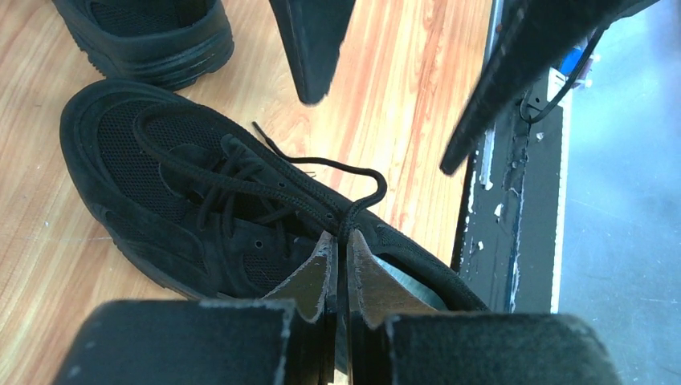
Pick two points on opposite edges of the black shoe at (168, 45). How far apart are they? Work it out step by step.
Physical span ≈ 9.7 cm
Endpoints: (78, 45), (233, 45)
Span in the image = 233 - 78 = 155 px
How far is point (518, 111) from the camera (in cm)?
38.3
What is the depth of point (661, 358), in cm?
40.4
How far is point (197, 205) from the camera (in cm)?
17.5
